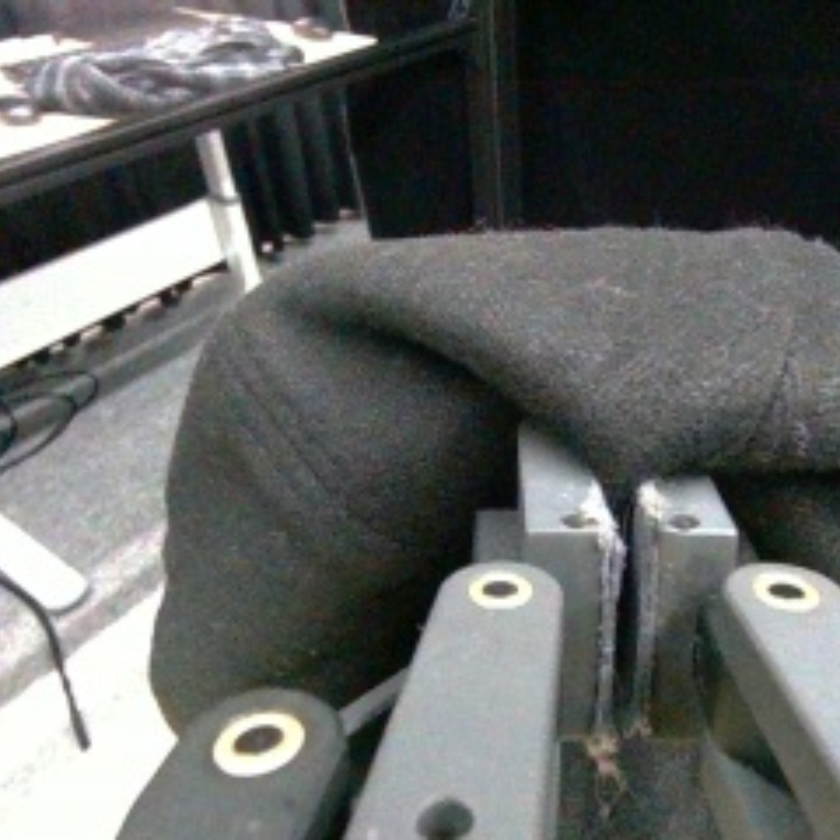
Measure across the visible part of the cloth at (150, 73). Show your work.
Physical span ≈ 36.5 cm
Edge pixels: (35, 100), (284, 43)
Span in the image = √((284 - 35)² + (100 - 43)²) = 255 px
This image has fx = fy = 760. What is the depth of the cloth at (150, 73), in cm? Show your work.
Depth = focal length × physical span / span in the image = 760 × 36.5 / 255 = 108.8 cm
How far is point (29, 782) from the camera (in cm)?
109.1
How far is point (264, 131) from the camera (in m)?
2.145
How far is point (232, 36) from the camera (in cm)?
119.5
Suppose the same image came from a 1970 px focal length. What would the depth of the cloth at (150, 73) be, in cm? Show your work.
Depth = focal length × physical span / span in the image = 1970 × 36.5 / 255 = 282.0 cm
